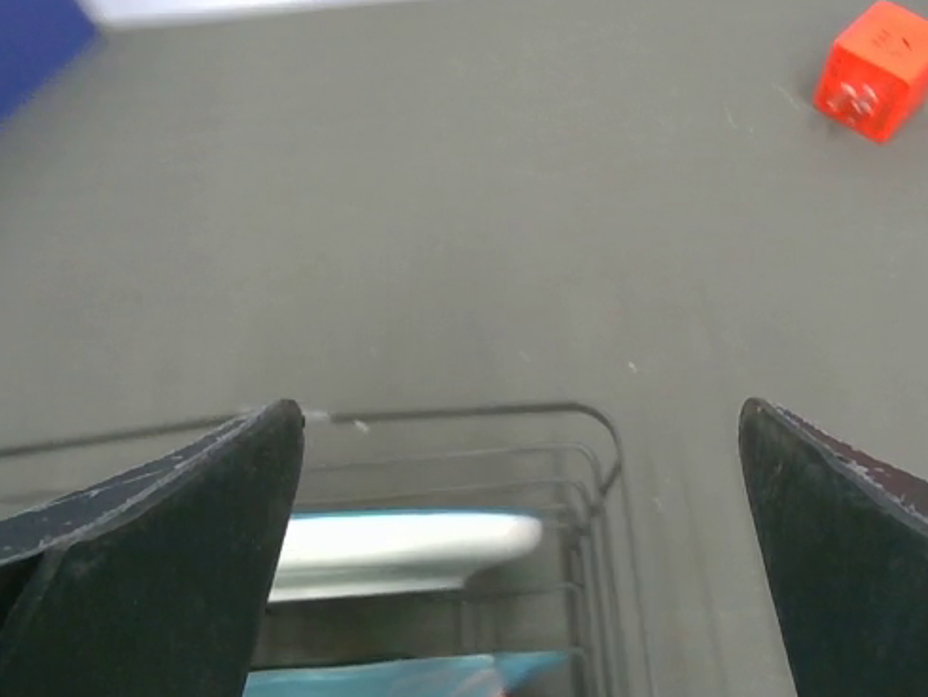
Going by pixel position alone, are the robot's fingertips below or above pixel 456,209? In the image, the robot's fingertips are below pixel 456,209.
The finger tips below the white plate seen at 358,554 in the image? No.
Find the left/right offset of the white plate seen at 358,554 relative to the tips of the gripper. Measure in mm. Approximately 50 mm to the left.
